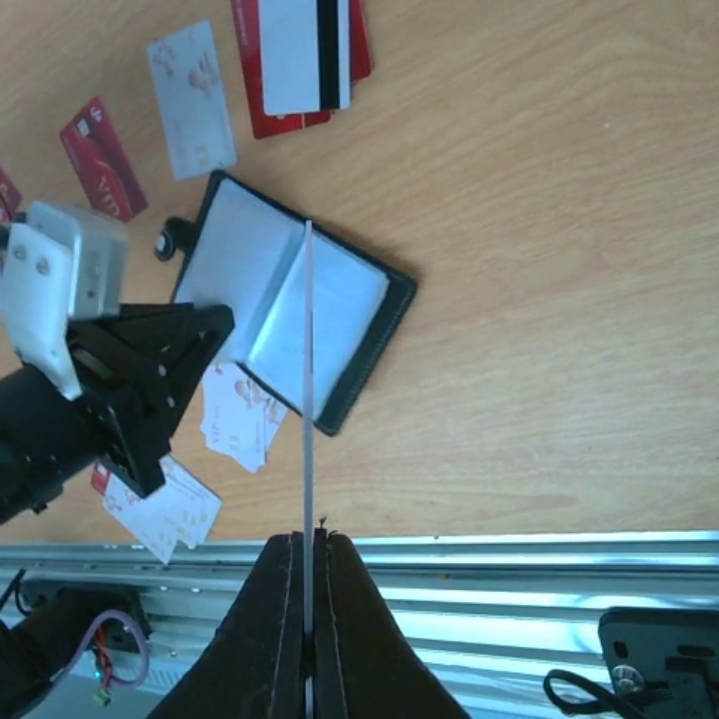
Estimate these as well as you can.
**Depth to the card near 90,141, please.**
roughly 428 millimetres

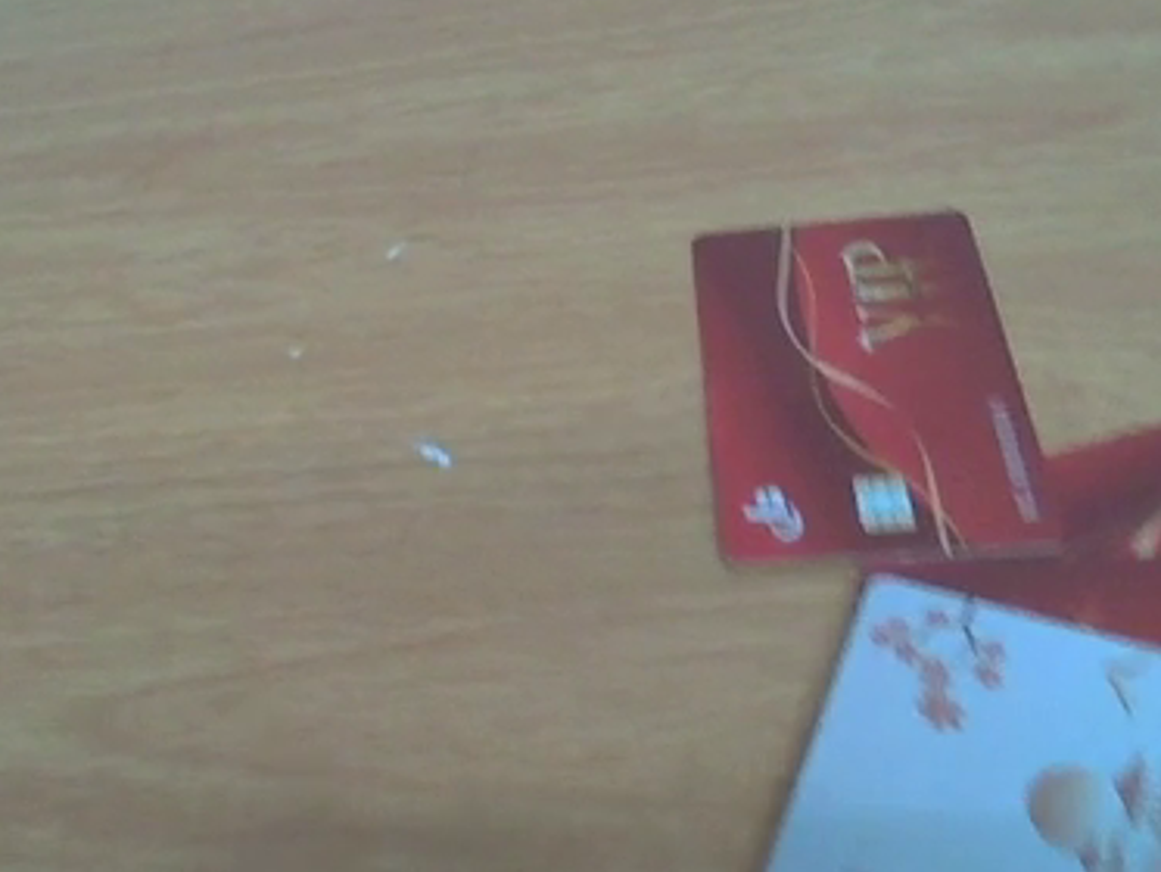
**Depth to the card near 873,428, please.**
roughly 215 millimetres

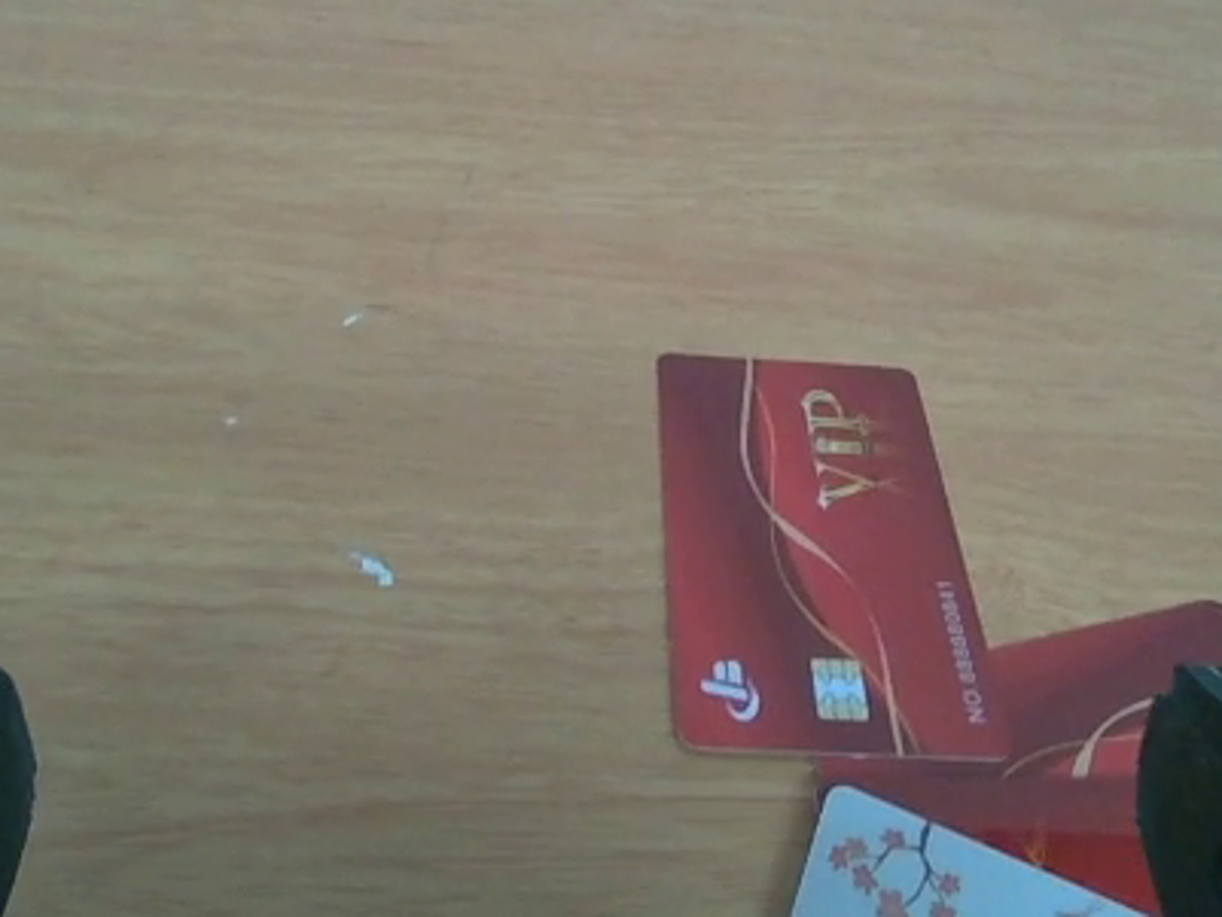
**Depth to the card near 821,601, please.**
roughly 209 millimetres

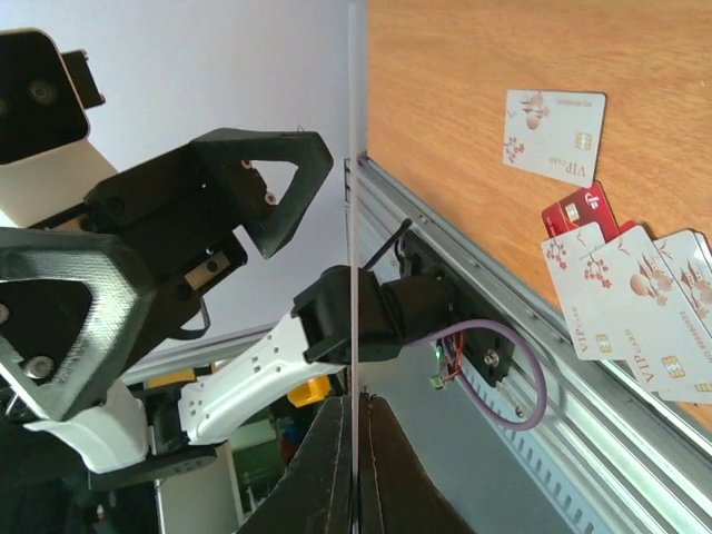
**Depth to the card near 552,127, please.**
roughly 281 millimetres

